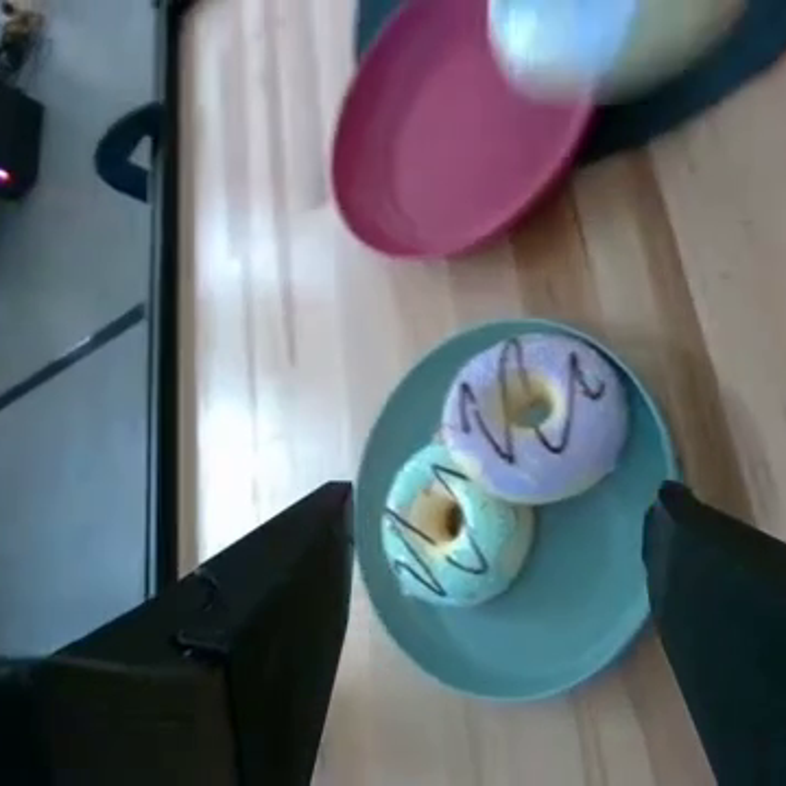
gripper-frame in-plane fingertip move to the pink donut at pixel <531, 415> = Right by 0.029m and down by 0.063m
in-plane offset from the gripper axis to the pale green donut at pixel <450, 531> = Left by 0.008m and down by 0.132m
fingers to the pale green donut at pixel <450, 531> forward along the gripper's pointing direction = 0.221m
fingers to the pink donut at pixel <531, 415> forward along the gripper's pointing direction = 0.207m
